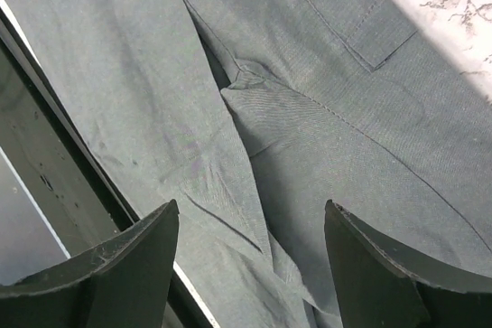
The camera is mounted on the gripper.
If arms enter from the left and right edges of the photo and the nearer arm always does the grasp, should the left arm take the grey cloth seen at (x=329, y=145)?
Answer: no
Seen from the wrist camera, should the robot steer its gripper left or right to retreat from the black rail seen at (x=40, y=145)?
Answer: right
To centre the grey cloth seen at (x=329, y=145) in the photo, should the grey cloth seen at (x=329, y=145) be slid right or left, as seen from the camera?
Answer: left
